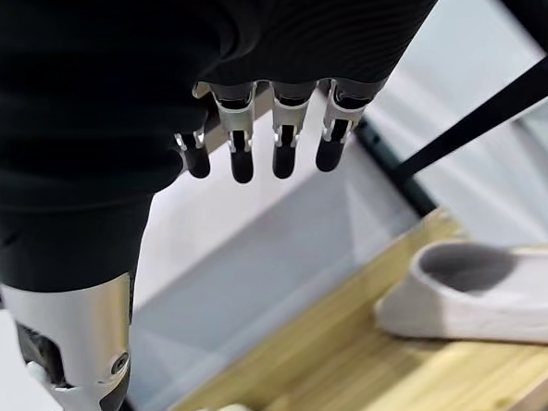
1. What depth would a depth sensor at the camera report for the surface at (x=252, y=212), in meters? Roughly is fine. Tell me briefly.
Roughly 0.54 metres.
2. How far into the scene is the surface at (x=86, y=330), counting from the camera, in meters? Roughly is fine. Tell me briefly.
Estimated at 0.07 metres.
3. Compare the depth of the surface at (x=260, y=217) and the surface at (x=205, y=115). Which is farther? Tell me briefly.
The surface at (x=260, y=217) is the more distant one.
4. Is the separation between the surface at (x=354, y=147) and the camera under 0.26 metres?
No.
5. Which object lies further away from the lens, the surface at (x=304, y=73) or the surface at (x=299, y=287)? Tell me briefly.
That's the surface at (x=299, y=287).
6. I'm wondering how far the surface at (x=86, y=330) is from the surface at (x=205, y=115). Use meters. Roughly is fine. Tell me briefly.
0.06 metres or so.
